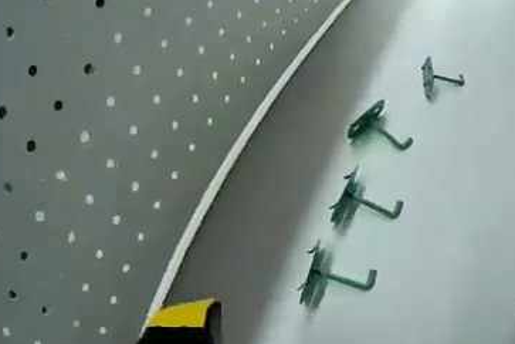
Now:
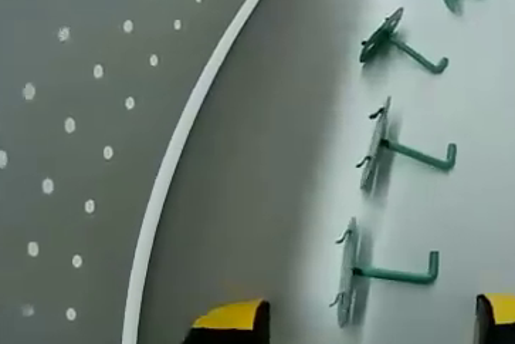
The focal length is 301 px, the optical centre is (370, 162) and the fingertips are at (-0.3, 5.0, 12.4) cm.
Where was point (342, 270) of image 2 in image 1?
[309, 270]
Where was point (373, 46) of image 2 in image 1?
[359, 127]
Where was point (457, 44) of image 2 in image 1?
[425, 127]
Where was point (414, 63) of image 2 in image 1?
[387, 141]
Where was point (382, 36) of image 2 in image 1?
[366, 120]
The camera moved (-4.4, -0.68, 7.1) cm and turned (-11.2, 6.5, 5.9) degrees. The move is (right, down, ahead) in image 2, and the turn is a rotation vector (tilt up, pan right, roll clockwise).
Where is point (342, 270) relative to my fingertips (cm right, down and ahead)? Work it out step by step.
Same point in image 1: (309, 270)
Lens distortion: small
Corrected for the turn = (309, 270) rotated by (11.2, -6.5, -5.9) degrees = (285, 216)
Disparity in x = 285 - 342 = -57 px
Pixels from centre = 285 - 370 = -85 px
Depth = (focal length * move right - pixels from centre * move ahead) / disparity = (301 * (-4.4) - (-85) * 7.1) / (-57) = (-1324.4 - (-603.5)) / (-57) = -720.9 / (-57) = 12.6 cm
Right of the camera ≈ -1.2 cm
Down from the camera ≈ 4.7 cm
Offset = (right, down, depth) - fingertips = (-1.2, 4.7, 12.6) - (-0.3, 5.0, 12.4) = (-0.9, -0.3, 0.2) cm
Between the fingers? yes
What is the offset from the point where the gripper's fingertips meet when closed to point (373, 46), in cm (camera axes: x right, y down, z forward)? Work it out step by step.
Same point in image 1: (359, 127)
Lens distortion: small
Corrected for the turn = (359, 127) rotated by (11.2, -6.5, -5.9) degrees = (316, 68)
Disparity in x = 316 - 373 = -57 px
Pixels from centre = 316 - 370 = -54 px
Depth = (focal length * move right - pixels from centre * move ahead) / disparity = (301 * (-4.4) - (-54) * 7.1) / (-57) = (-1324.4 - (-383.4)) / (-57) = -941 / (-57) = 16.5 cm
Right of the camera ≈ 0.2 cm
Down from the camera ≈ -6.7 cm
Offset = (right, down, depth) - fingertips = (0.2, -6.7, 16.5) - (-0.3, 5.0, 12.4) = (0.5, -11.7, 4.1) cm
Between the fingers? no
